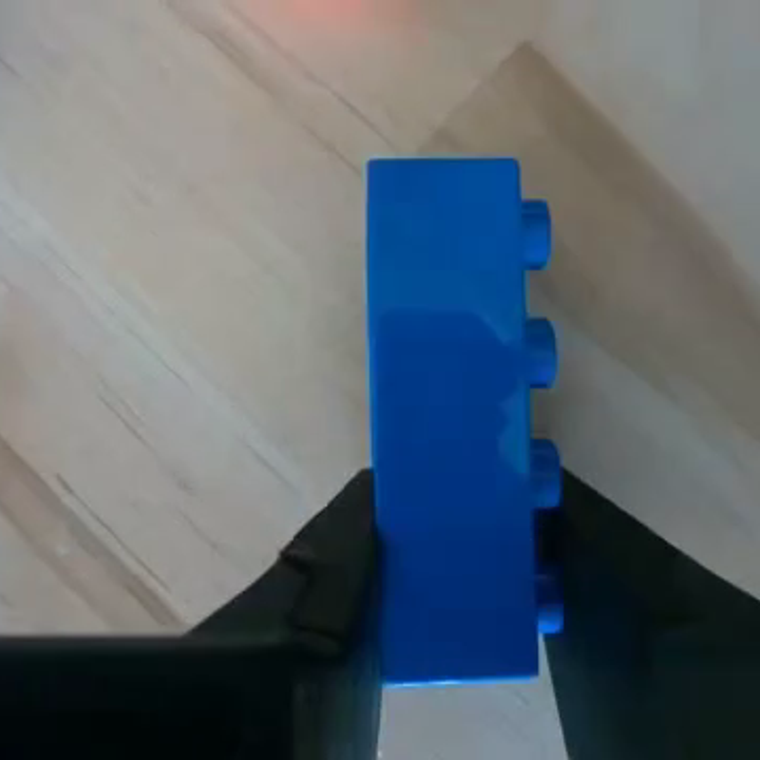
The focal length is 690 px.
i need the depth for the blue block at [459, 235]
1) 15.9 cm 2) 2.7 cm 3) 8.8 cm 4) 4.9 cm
3) 8.8 cm
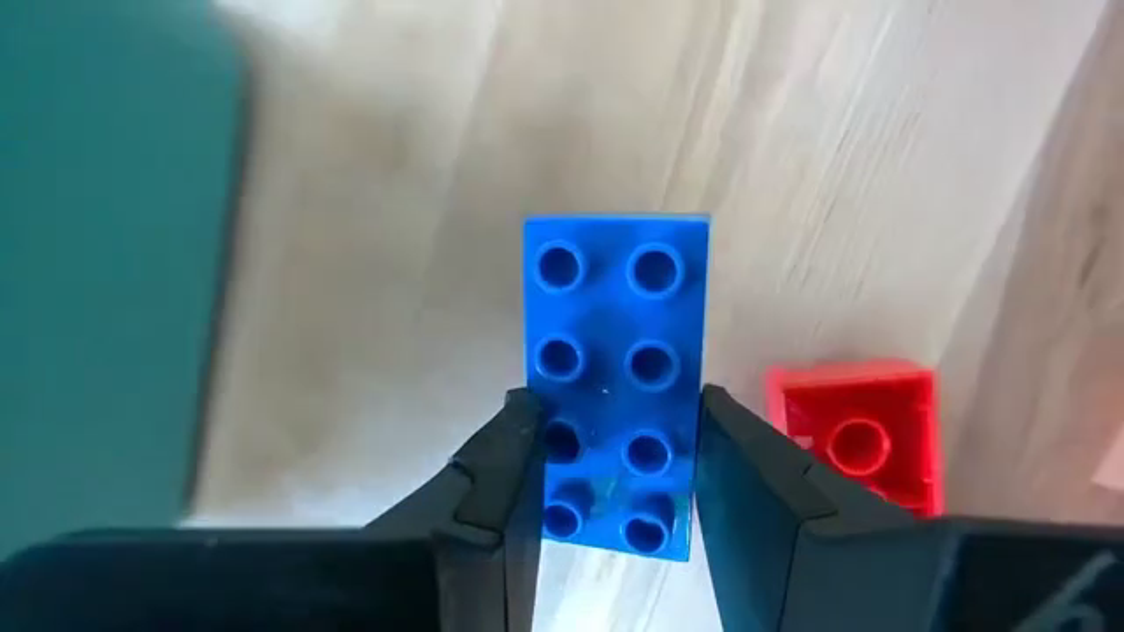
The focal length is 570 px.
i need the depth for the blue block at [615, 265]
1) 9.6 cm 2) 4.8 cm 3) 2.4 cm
1) 9.6 cm
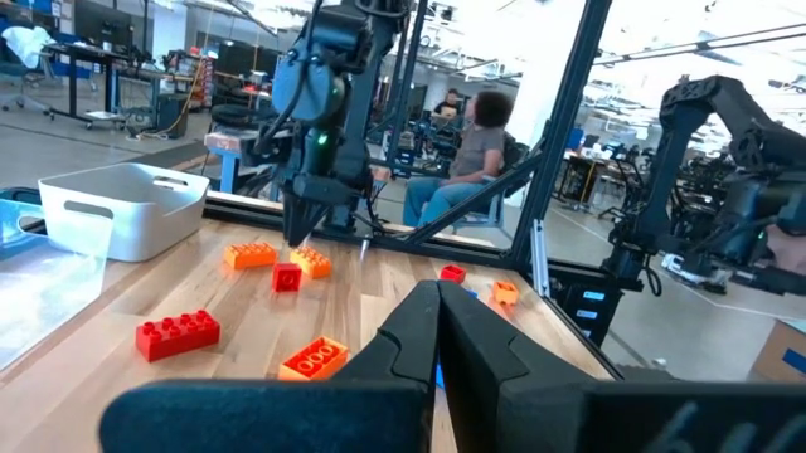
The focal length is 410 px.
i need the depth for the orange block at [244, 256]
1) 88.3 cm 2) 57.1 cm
2) 57.1 cm
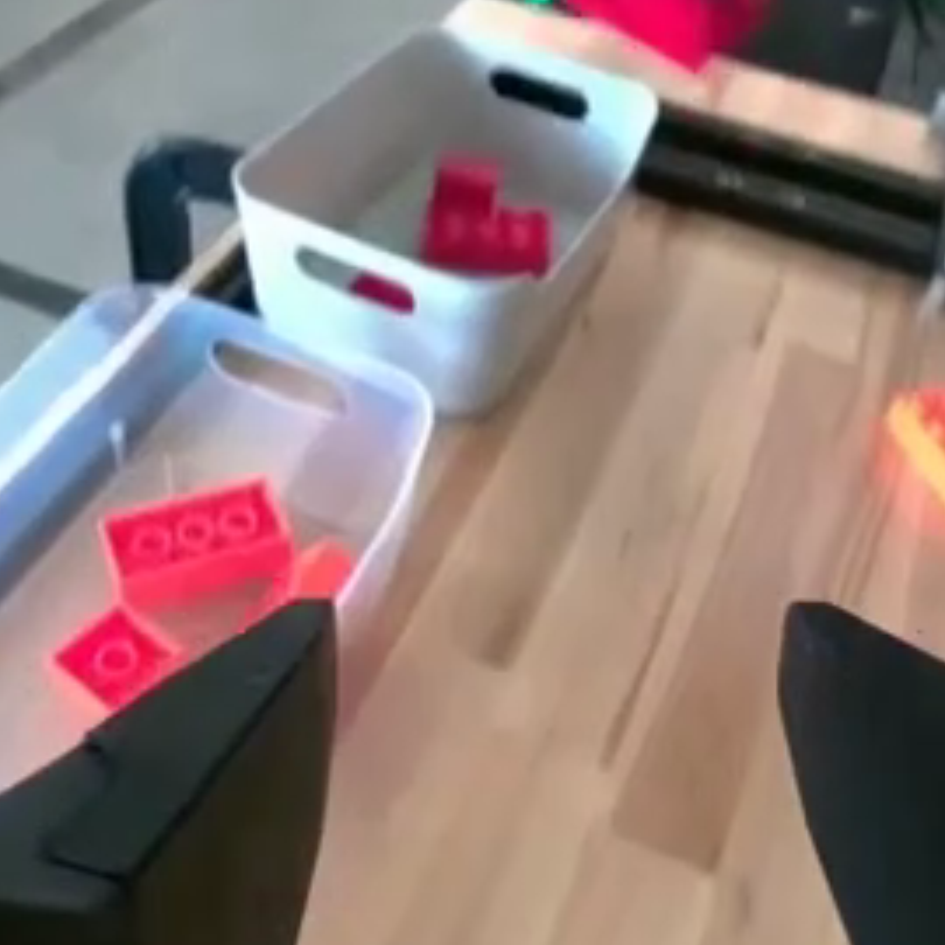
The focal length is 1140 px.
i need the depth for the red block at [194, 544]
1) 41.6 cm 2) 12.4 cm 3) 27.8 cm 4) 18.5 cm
1) 41.6 cm
